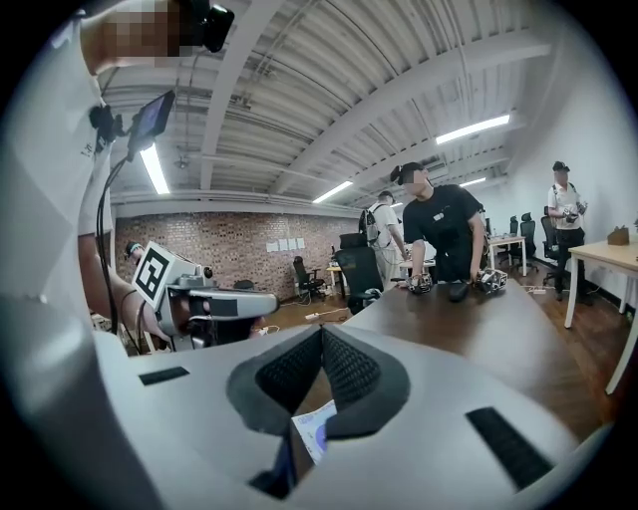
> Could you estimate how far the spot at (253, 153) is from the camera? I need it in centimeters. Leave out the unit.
229
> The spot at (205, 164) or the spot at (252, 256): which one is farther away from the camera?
spot at (252, 256)
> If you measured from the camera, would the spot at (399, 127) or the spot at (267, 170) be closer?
spot at (399, 127)
